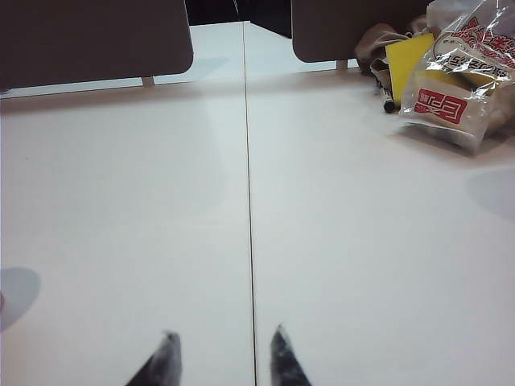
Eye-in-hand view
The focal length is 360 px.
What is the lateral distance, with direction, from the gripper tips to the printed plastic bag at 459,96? Right by 22.7 centimetres
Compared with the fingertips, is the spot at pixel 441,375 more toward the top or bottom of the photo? Bottom
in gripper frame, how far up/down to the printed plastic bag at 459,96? Down by 4.5 centimetres
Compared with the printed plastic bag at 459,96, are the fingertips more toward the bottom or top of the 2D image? Bottom
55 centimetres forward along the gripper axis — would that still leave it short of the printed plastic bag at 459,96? No
